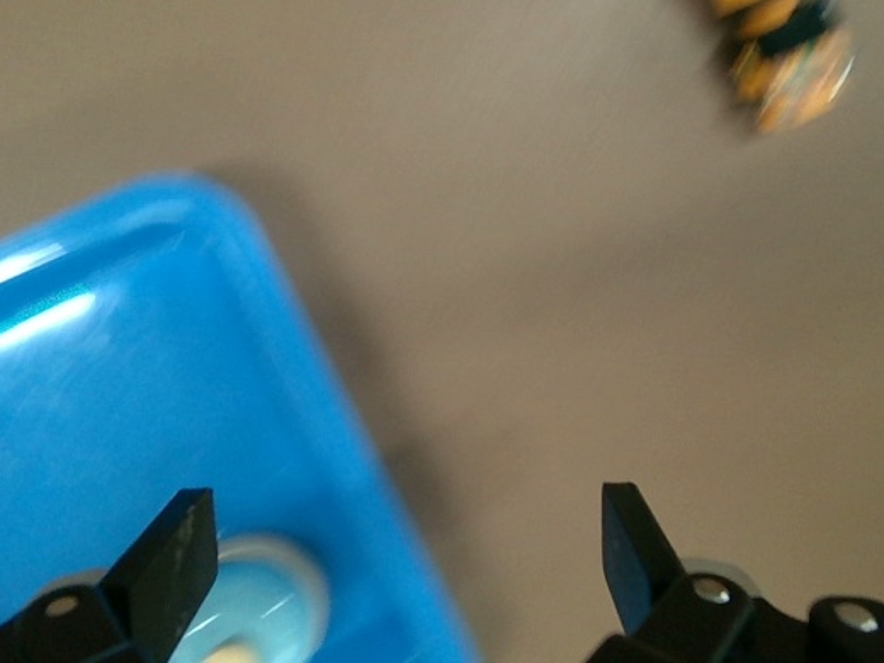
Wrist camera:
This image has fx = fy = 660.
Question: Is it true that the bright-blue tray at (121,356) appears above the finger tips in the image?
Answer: yes

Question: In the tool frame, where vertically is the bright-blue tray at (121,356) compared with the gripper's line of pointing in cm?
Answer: up by 0.7

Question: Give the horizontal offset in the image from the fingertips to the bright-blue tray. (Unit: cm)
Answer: left by 12.4

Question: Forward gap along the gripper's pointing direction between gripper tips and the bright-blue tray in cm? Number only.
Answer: 10.7

